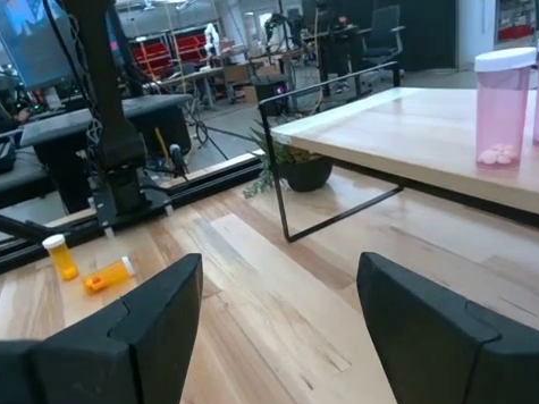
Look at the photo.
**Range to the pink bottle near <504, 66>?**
That's 18.9 cm.

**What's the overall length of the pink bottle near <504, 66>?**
close to 6.3 cm

